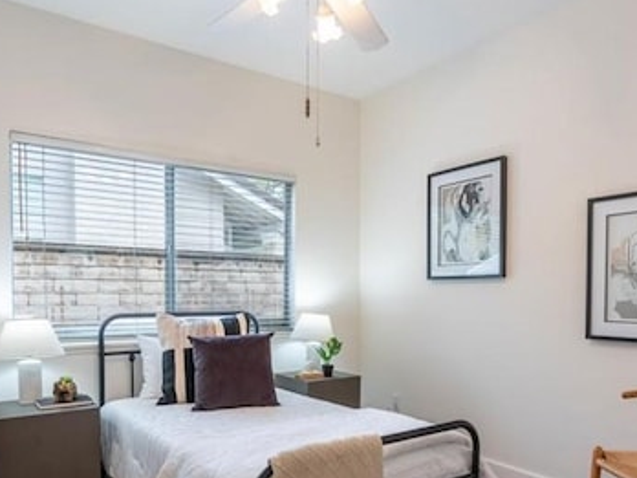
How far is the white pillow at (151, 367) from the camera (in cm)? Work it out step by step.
Opposite edges: (149, 336), (151, 399)
True size: about 37.4 cm
Apparent size = sqrt((151 - 149)^2 + (399 - 336)^2) = 63 px
Focal length: about 530 px
Depth = focal length * true size / apparent size = 530 * 37.4 / 63 = 314.6 cm
